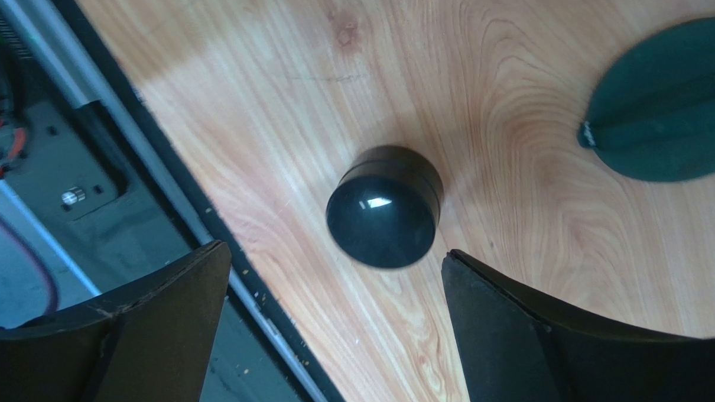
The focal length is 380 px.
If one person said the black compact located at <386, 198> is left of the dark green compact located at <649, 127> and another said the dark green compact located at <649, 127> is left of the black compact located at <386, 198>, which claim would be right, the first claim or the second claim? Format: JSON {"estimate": "the first claim"}
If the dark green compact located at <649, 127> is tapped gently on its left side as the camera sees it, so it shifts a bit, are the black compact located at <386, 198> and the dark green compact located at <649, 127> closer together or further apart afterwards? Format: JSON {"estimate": "further apart"}
